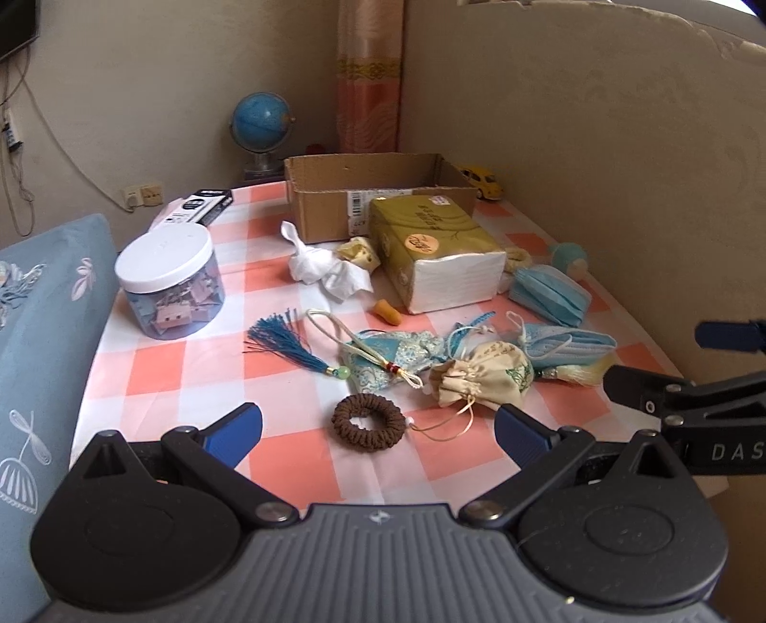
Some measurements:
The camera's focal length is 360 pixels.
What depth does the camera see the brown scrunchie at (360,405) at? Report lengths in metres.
0.239 meters

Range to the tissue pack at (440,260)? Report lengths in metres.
0.295 meters

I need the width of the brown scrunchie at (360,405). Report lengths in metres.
0.048 meters

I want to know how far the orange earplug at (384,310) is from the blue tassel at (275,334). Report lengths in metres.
0.098 meters

